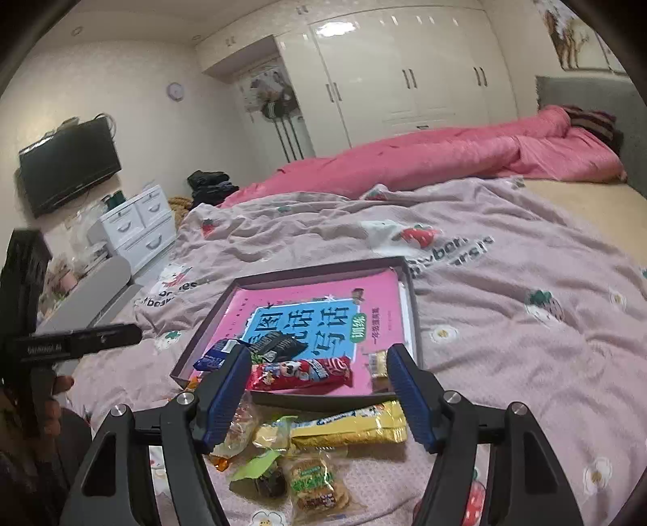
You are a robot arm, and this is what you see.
Question: What depth would a depth sensor at the camera report for the spot at pixel [448, 397]? (Unit: mm) No need to be exact. Digits only.
Answer: 72

Question: Of the red packet near [299, 372] and the long yellow packet near [352, 425], which is a longer way from the camera?
Answer: red packet

Question: Depth check: which is nearer the camera, the spot at pixel [321, 368] or the spot at pixel [259, 300]?
Answer: spot at pixel [321, 368]

